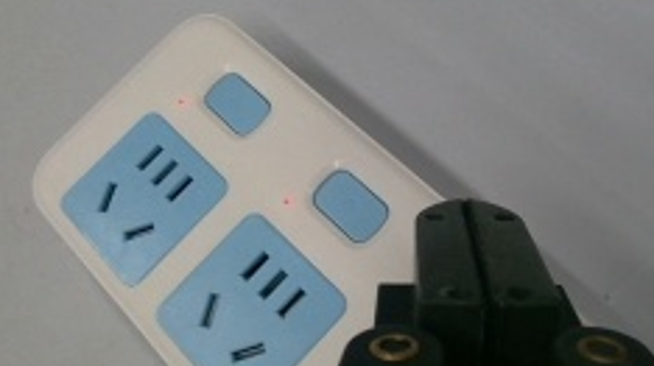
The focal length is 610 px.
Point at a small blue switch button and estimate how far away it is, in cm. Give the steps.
Pixel: (350, 205)
Edges: (324, 178), (375, 230)
Span in pixels = sqrt((375 - 324)^2 + (230 - 178)^2) = 73 px
True span ≈ 1.8 cm
Depth = focal length * true span / span in pixels = 610 * 1.8 / 73 = 15.0 cm
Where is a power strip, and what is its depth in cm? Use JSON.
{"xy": [208, 247], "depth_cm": 14.4}
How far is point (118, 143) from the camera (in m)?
0.157
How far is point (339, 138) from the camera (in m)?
0.147
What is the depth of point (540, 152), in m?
0.167
